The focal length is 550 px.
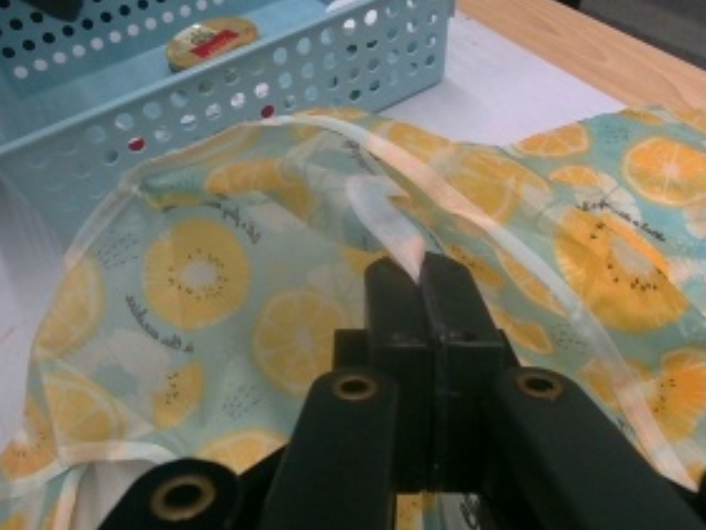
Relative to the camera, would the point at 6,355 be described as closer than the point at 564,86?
Yes

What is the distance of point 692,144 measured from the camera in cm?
30.9

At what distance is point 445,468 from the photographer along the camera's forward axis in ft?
0.261

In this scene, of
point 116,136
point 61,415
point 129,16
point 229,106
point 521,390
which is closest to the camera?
point 521,390

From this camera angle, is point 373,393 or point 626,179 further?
point 626,179

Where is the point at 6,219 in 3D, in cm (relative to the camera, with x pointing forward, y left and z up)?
(34.5, 21.8, 2.8)

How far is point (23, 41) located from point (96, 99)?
0.213 feet

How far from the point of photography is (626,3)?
1.666 metres

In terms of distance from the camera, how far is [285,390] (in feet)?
0.726

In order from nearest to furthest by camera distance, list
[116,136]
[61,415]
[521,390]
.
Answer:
[521,390]
[61,415]
[116,136]

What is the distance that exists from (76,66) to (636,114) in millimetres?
410

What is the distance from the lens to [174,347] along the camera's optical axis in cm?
22.4

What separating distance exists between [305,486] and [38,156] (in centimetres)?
26.5

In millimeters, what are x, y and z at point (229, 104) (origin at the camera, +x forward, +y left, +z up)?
(302, 68, 88)

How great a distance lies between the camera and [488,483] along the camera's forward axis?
0.076 m

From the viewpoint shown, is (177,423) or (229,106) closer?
(177,423)

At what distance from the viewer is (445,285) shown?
3.92 inches

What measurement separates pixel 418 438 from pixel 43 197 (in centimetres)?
26.7

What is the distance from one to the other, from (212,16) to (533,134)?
292 millimetres

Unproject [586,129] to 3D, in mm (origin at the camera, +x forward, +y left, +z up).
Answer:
(322, -139, 81)

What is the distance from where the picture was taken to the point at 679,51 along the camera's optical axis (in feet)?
5.079

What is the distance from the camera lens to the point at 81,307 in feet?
0.712
